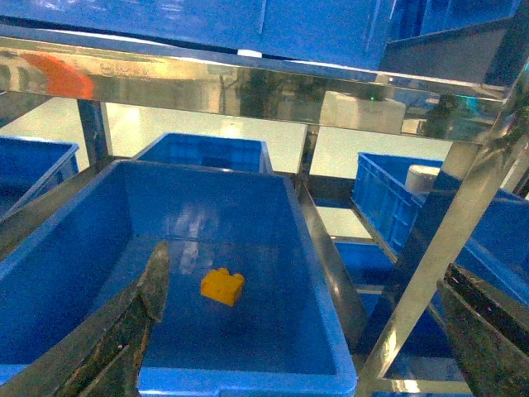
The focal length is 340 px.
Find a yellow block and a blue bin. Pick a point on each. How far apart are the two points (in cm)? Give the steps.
Yellow block: pixel (222, 286), depth: about 56.9 cm
Blue bin: pixel (248, 383), depth: about 26.5 cm
Gap in the image plane: about 6.5 cm
Depth gap = 56.9 - 26.5 = 30.4 cm
Distance = sqrt(gap in the image plane^2 + depth gap^2) = sqrt(6.5^2 + 30.4^2) = 31.1 cm
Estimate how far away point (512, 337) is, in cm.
7.4
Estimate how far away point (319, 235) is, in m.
0.815
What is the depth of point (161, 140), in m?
0.979
